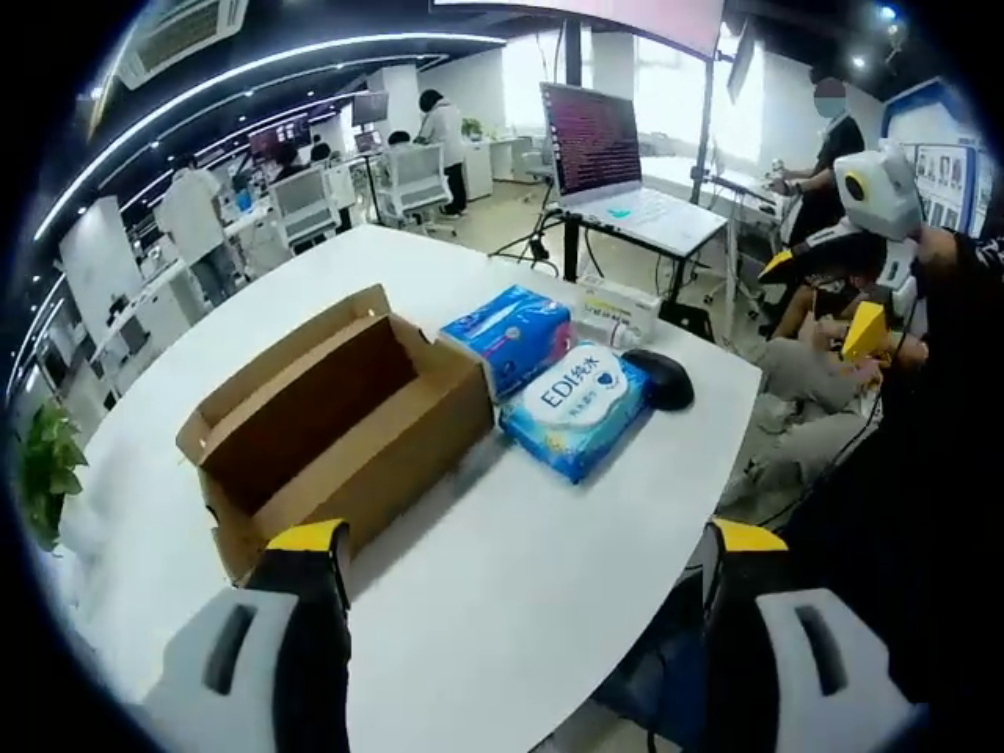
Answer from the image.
The camera defines the axes x forward, y left, z up. What's the position of the black mouse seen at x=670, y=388 relative to it in inches?
Answer:
(13.5, -6.5, -0.3)
What are the coordinates, in inches, of the blue tissue pack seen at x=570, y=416 in a camera-centered frame with axes x forward, y left, z up?
Answer:
(11.2, -1.7, -1.2)
